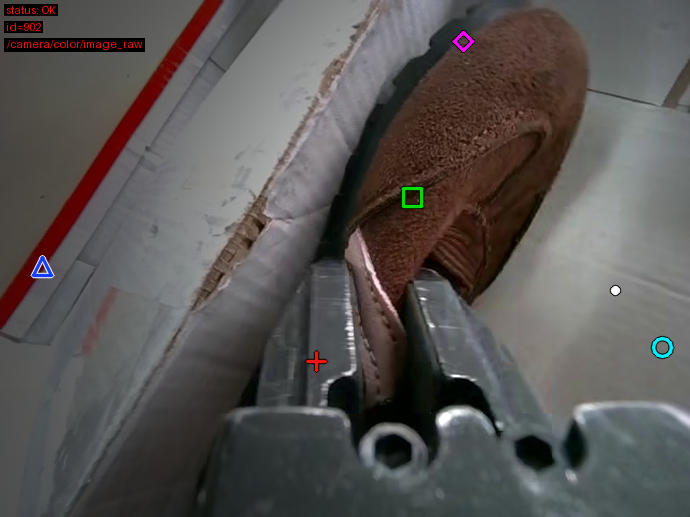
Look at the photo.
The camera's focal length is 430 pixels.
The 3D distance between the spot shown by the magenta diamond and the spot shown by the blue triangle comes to 19.8 cm.
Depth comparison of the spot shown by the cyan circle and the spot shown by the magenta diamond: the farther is the spot shown by the cyan circle.
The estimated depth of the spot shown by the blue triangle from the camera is 19.2 cm.
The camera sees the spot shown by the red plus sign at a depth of 6.2 cm.
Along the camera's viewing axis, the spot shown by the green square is 8.0 cm out.
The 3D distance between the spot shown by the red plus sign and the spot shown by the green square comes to 3.7 cm.
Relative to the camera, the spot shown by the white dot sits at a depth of 12.8 cm.
